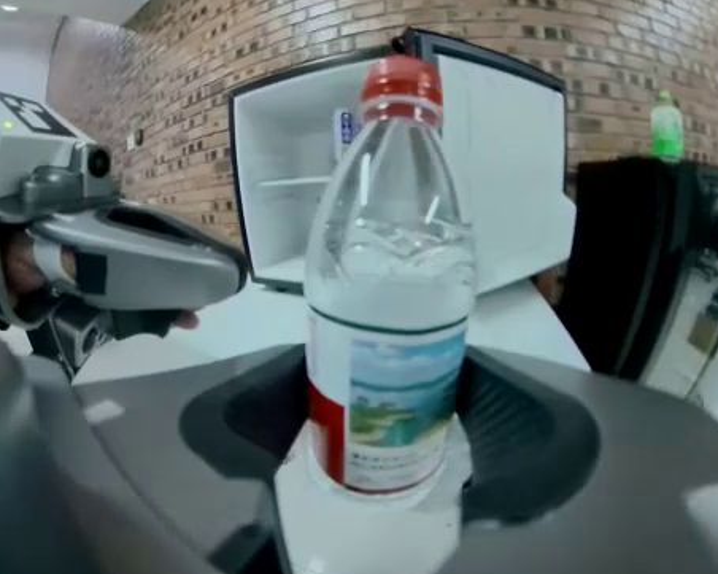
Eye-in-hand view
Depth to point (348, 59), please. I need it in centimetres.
29.4cm
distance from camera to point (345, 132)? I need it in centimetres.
39.2cm
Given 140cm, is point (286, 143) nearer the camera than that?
Yes
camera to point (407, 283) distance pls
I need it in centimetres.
5.9cm
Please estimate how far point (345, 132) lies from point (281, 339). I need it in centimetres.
40.2cm
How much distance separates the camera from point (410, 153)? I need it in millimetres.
61mm
